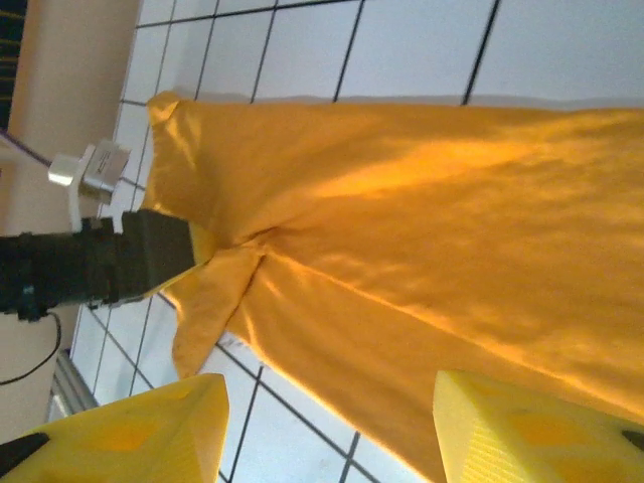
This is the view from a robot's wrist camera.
Compared with the fingertips, the cloth at pixel (394, 244) sits off to the side by 4.2 centimetres right.
Moving straight along its axis, the tool tip reaches the level of the cloth at pixel (394, 244) after 15.1 centimetres.
